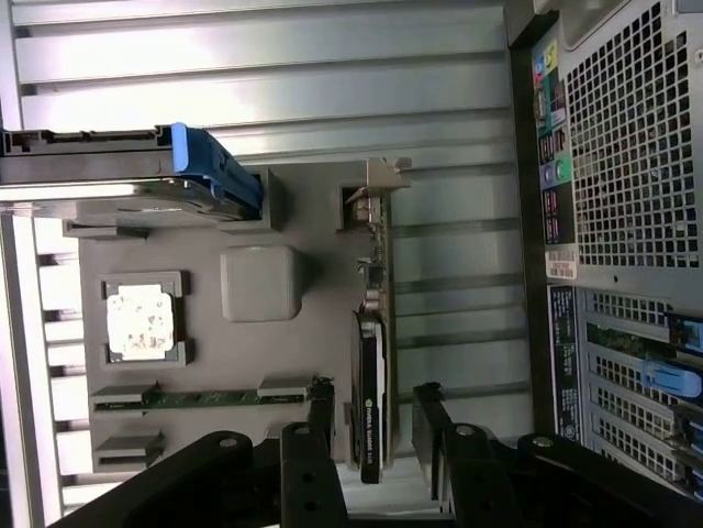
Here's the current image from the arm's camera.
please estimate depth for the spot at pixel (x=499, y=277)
12.1 inches
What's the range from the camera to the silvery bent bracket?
7.1 inches
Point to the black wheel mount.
This image doesn't seem to have a black wheel mount in it.
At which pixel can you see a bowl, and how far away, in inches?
I'd need a view that shows the bowl, and this one doesn't.
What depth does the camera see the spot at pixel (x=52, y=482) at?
12.2 inches
